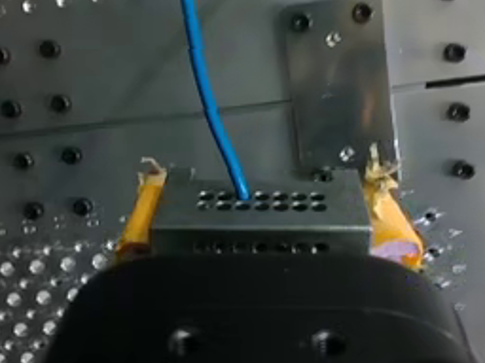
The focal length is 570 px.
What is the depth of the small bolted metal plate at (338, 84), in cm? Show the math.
Physical size: about 5.2 cm
Edge pixels: (287, 90), (386, 78)
Size in pixels = sqrt((386 - 287)^2 + (90 - 78)^2) = 100 px
Depth = focal length * physical size / size in pixels = 570 * 5.2 / 100 = 29.6 cm
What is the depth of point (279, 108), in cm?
30.6
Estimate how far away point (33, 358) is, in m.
0.359
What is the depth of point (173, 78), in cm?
31.2
